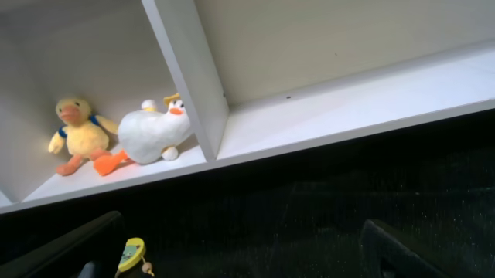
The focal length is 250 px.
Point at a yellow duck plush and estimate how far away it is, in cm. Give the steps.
Pixel: (85, 135)
Edge pixels: (77, 169), (89, 105)
Apparent span = √((89 - 77)² + (169 - 105)²) = 65 px
Physical span ≈ 11.2 cm
Depth = focal length · physical span / apparent span = 250 · 11.2 / 65 = 43.1 cm
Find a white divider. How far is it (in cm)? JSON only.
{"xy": [172, 14], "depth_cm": 28.3}
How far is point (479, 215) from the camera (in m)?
0.251
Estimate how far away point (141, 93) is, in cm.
44.5
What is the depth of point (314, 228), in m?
0.294
